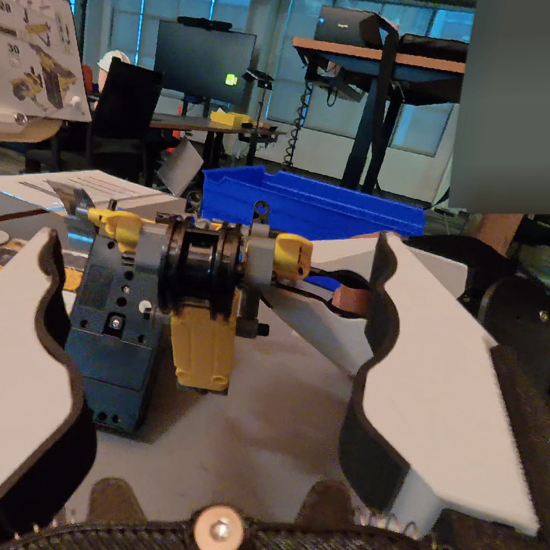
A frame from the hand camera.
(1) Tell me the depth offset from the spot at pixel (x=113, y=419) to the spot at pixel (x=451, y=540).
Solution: around -16.9 cm
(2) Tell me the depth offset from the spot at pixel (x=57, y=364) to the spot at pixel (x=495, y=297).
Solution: around 13.6 cm
